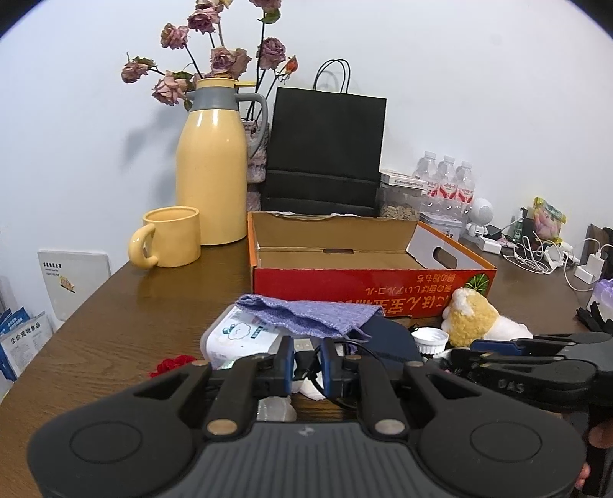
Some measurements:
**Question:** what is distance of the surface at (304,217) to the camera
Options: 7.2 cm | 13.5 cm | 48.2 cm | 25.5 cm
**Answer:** 48.2 cm

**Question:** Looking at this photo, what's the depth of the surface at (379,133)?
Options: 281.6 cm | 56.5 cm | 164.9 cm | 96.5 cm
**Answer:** 56.5 cm

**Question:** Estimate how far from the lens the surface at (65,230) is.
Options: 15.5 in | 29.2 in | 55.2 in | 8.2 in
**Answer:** 29.2 in

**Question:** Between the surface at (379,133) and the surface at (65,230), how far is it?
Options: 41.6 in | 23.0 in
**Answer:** 41.6 in

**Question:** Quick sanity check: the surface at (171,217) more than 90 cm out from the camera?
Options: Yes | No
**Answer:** No

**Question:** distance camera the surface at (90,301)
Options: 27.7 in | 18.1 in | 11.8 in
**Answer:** 11.8 in

